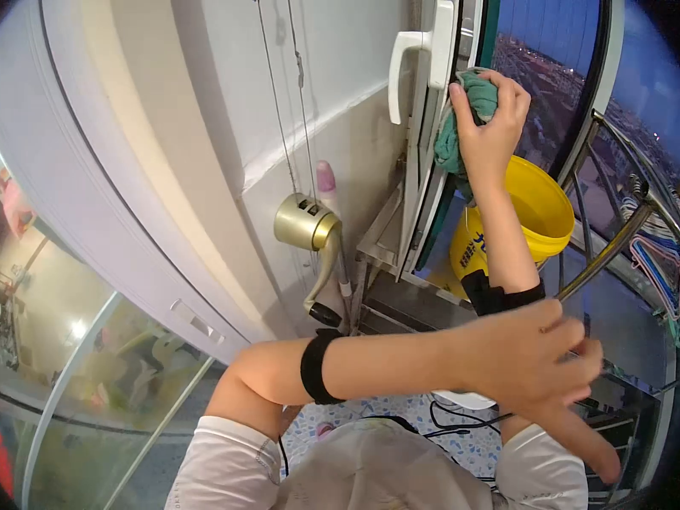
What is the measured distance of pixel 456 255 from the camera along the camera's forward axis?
605 mm

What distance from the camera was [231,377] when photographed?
229mm

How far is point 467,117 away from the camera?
224 millimetres

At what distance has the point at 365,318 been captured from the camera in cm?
121.7

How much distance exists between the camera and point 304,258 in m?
0.53

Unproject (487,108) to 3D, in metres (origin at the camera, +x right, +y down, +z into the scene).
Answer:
(0.147, -0.143, 0.199)

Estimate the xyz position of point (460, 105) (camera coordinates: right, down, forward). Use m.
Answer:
(0.131, -0.160, 0.226)

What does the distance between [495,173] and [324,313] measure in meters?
0.32

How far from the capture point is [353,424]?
1.581 feet

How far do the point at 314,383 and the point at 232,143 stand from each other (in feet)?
0.88

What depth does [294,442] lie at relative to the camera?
1.14m

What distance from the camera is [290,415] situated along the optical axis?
4.004 ft

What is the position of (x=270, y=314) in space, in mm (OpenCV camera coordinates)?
(-133, 115, 484)

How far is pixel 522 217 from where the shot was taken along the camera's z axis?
494 mm
